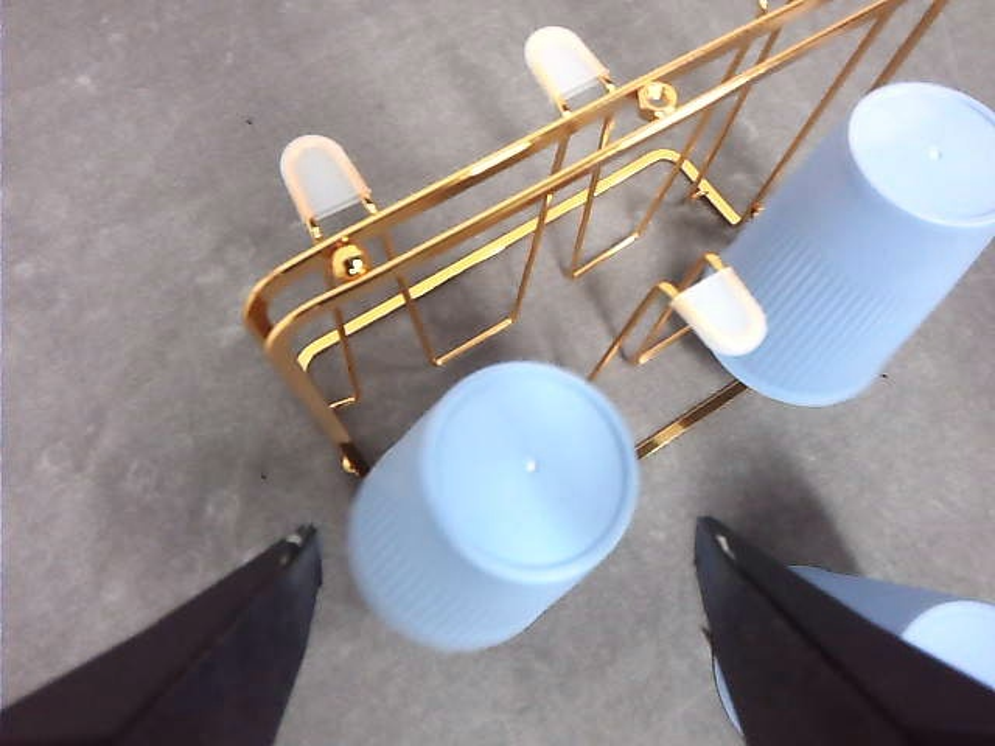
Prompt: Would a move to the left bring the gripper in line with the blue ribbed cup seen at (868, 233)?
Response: no

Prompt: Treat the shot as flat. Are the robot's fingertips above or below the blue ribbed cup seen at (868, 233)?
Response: The robot's fingertips appear below the blue ribbed cup seen at (868, 233) in the shot.

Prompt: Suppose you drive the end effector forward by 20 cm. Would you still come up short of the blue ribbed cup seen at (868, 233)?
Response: no

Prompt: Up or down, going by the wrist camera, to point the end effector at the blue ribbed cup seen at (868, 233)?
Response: As shown by the wrist cam, the gripper reaches the blue ribbed cup seen at (868, 233) in aim by moving up.

